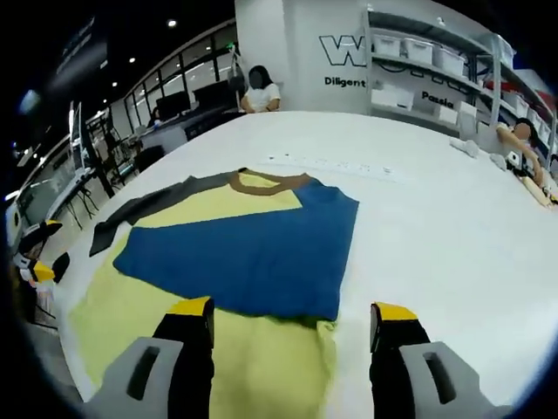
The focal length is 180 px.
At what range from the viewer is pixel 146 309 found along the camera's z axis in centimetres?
13.6

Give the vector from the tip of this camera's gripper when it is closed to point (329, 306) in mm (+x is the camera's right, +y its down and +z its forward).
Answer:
(21, 16, 7)

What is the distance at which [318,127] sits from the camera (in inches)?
21.06

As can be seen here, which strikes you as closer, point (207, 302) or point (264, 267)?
point (207, 302)

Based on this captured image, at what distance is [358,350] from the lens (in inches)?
4.24

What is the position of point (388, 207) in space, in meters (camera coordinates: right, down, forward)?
(0.135, -0.015, 0.225)

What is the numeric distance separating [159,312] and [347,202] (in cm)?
25.6

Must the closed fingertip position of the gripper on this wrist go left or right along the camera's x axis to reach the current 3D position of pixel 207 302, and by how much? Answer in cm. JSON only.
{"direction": "left", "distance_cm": 5.8}

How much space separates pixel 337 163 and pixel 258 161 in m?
0.162

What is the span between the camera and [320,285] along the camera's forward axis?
0.495ft

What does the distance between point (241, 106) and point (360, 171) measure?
2.033 metres

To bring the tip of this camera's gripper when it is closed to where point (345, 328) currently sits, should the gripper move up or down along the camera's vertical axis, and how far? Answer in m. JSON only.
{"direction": "down", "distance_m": 0.033}

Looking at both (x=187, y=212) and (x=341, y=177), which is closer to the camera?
(x=187, y=212)

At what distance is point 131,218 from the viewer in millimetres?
266

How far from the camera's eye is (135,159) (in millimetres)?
1766

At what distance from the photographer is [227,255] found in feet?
0.609

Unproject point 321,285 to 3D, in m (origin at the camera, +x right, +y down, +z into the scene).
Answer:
(0.028, 0.058, 0.150)

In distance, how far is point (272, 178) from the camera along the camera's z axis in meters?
0.294

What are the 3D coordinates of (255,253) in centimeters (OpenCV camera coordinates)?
(-3.4, 3.6, 18.5)

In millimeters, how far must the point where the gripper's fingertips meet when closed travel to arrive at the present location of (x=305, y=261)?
47

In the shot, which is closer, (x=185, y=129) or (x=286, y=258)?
(x=286, y=258)

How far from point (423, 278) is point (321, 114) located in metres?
0.766

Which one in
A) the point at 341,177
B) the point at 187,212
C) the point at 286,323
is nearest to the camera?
the point at 286,323

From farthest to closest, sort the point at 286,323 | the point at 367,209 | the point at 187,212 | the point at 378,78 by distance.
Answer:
the point at 378,78 > the point at 187,212 > the point at 367,209 > the point at 286,323

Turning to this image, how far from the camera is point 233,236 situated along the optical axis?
206mm

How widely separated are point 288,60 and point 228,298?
2469 millimetres

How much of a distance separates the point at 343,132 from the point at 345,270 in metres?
0.459
